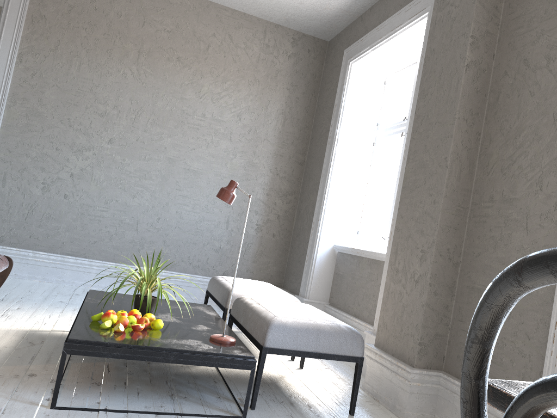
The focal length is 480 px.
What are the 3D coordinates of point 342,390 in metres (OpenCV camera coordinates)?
(0.27, 1.14, 3.04)

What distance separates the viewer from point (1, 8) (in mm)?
6715

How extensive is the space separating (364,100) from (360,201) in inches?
41.7

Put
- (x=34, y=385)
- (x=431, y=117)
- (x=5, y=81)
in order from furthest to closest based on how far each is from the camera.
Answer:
(x=5, y=81) → (x=431, y=117) → (x=34, y=385)

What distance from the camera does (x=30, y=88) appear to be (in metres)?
4.76

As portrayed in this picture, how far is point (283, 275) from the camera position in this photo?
18.6 ft

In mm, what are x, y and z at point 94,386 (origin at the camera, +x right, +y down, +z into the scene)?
(-996, 860, 2341)

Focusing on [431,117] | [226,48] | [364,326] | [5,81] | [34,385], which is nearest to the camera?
[34,385]

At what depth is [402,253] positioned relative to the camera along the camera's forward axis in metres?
3.05

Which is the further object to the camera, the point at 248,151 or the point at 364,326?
the point at 248,151

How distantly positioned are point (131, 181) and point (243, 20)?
221cm

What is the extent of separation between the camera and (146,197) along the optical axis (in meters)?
5.13

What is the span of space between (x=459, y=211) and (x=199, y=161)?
327cm

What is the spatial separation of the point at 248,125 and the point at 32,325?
10.2ft

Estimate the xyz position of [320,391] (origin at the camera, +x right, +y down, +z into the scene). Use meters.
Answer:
(0.13, 1.11, 2.93)

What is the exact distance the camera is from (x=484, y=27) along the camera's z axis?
288 centimetres

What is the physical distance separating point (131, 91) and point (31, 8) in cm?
119

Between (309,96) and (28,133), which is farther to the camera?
(309,96)

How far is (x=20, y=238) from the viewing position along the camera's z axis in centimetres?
474

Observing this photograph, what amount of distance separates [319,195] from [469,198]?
235 centimetres

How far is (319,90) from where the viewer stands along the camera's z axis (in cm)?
580

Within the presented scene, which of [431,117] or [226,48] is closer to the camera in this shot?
[431,117]

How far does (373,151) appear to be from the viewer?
503cm
